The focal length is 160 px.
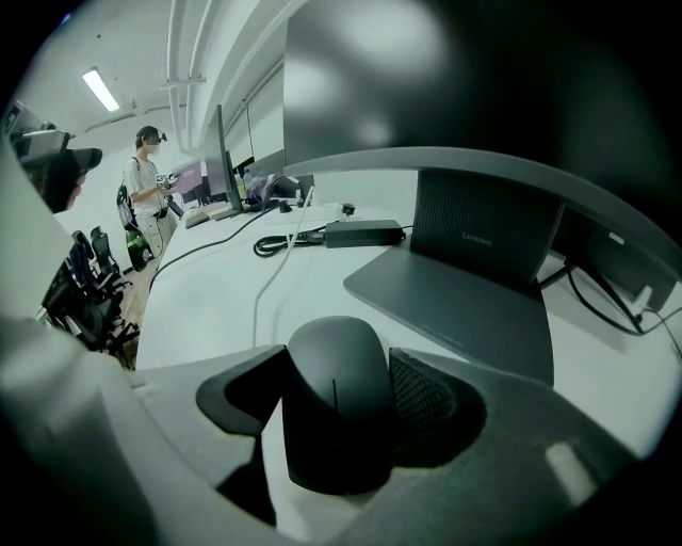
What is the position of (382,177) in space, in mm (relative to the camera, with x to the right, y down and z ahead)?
(144, -320, 501)

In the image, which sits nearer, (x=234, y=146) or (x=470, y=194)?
(x=470, y=194)

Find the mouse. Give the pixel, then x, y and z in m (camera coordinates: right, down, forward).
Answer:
[333,364], at (-0.004, 0.049, 0.078)

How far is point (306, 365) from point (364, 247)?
0.22m

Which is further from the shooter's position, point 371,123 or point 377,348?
point 371,123

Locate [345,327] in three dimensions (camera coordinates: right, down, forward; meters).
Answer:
(0.004, 0.036, 0.098)

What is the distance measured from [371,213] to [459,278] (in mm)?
323

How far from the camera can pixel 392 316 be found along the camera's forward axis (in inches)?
5.38

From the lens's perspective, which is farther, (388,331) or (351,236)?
(351,236)

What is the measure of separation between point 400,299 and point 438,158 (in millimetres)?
124

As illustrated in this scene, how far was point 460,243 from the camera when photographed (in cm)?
17.5

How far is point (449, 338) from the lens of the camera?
0.354ft

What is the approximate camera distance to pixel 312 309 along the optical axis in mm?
159

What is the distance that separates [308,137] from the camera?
0.17m

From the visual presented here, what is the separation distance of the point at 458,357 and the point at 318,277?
170 millimetres

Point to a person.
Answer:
[144, 182]

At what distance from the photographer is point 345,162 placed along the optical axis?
15.0 centimetres

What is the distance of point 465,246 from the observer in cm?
17.2

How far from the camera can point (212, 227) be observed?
528mm
